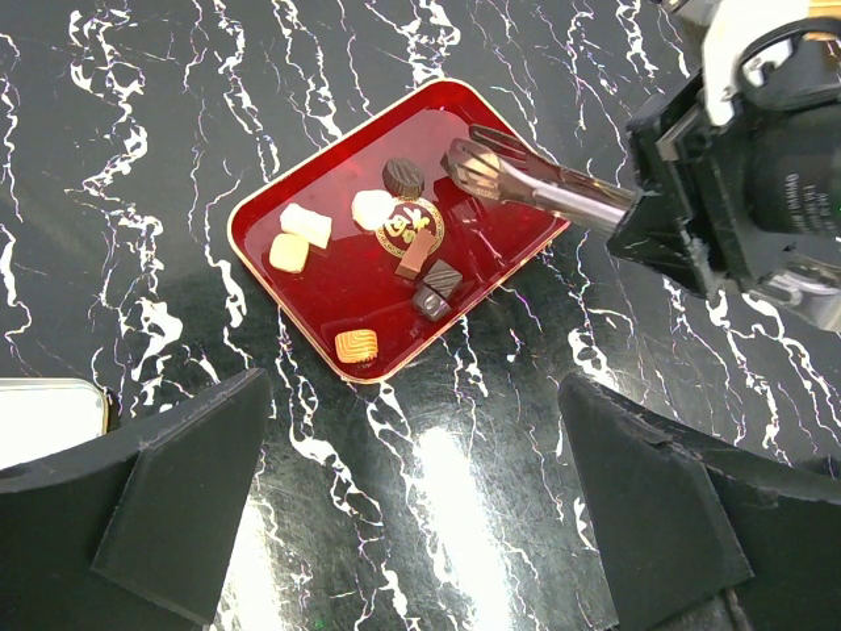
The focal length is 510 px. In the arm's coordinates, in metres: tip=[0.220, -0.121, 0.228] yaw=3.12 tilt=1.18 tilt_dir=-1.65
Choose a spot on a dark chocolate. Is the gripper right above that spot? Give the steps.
Dark chocolate: pixel (427, 301)
Going straight down, the gripper lands at: (372, 442)
Error right in the picture ≈ 0.033 m
Error up in the picture ≈ 0.096 m
Picture right, in the arm's axes = (cos(yaw), sin(yaw)) = (cos(3.12), sin(3.12)) = (-1.000, 0.022)
Picture up, in the arm's axes = (-sin(yaw), cos(yaw)) = (-0.022, -1.000)
Move = error right × picture right + error up × picture up = 0.033 × (-1.000, 0.022) + 0.096 × (-0.022, -1.000) = (-0.035, -0.095) m
New position = tip + move = (0.220, -0.121) + (-0.035, -0.095) = (0.185, -0.216) m
Distance to move = √((-0.035)² + (-0.095)²) = 0.101 m
Lined up (within 0.02 m)? 0.101 ≥ 0.02, so no
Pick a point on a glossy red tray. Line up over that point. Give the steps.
Glossy red tray: pixel (348, 288)
Going straight down, the gripper lands at: (372, 442)
Error right in the picture ≈ -0.022 m
Error up in the picture ≈ 0.111 m
Picture right, in the arm's axes = (cos(yaw), sin(yaw)) = (cos(3.12), sin(3.12)) = (-1.000, 0.022)
Picture up, in the arm's axes = (-sin(yaw), cos(yaw)) = (-0.022, -1.000)
Move = error right × picture right + error up × picture up = -0.022 × (-1.000, 0.022) + 0.111 × (-0.022, -1.000) = (0.020, -0.111) m
New position = tip + move = (0.220, -0.121) + (0.020, -0.111) = (0.240, -0.232) m
Distance to move = √(0.020² + (-0.111)²) = 0.113 m
Already lined up (within 0.02 m)? 0.113 ≥ 0.02, so no
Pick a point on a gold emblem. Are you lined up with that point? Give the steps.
Gold emblem: pixel (413, 216)
Going straight down, the gripper lands at: (372, 442)
Error right in the picture ≈ 0.024 m
Error up in the picture ≈ 0.175 m
Picture right, in the arm's axes = (cos(yaw), sin(yaw)) = (cos(3.12), sin(3.12)) = (-1.000, 0.022)
Picture up, in the arm's axes = (-sin(yaw), cos(yaw)) = (-0.022, -1.000)
Move = error right × picture right + error up × picture up = 0.024 × (-1.000, 0.022) + 0.175 × (-0.022, -1.000) = (-0.028, -0.174) m
New position = tip + move = (0.220, -0.121) + (-0.028, -0.174) = (0.192, -0.295) m
Distance to move = √((-0.028)² + (-0.174)²) = 0.176 m
Lined up (within 0.02 m)? 0.176 ≥ 0.02, so no
